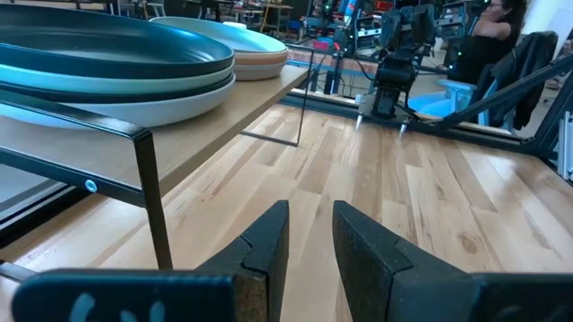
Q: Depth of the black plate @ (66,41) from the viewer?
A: 0.262 m
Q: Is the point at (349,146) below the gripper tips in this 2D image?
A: No
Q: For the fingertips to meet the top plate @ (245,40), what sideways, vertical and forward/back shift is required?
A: Left 0.081 m, up 0.083 m, forward 0.411 m
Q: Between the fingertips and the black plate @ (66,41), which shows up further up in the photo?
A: The black plate @ (66,41)
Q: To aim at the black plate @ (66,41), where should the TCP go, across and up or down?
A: Left 0.213 m, up 0.071 m
